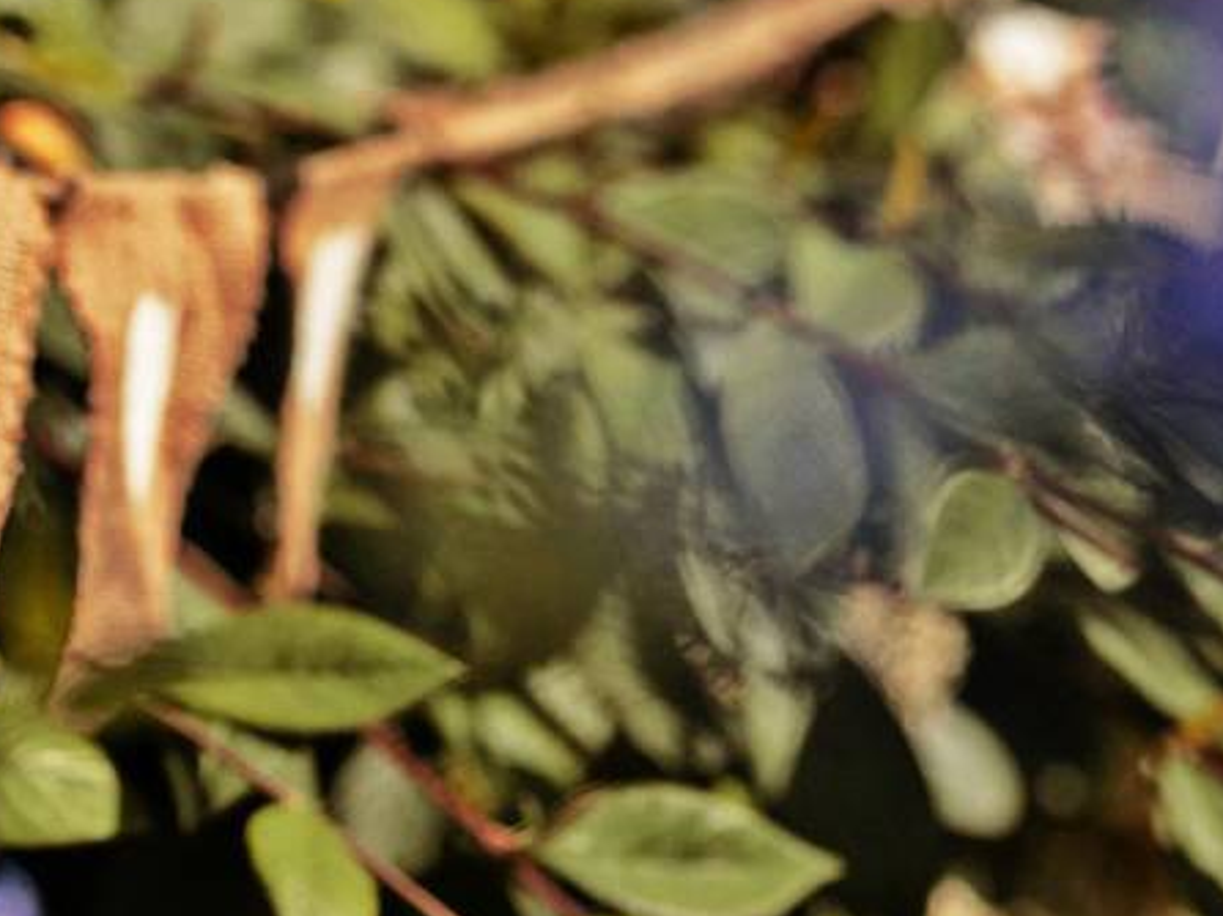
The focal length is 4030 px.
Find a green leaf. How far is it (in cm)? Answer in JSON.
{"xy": [292, 670], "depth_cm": 74.6}
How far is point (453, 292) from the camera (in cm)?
92.9
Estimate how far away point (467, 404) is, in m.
0.913
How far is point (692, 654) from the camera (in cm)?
86.2
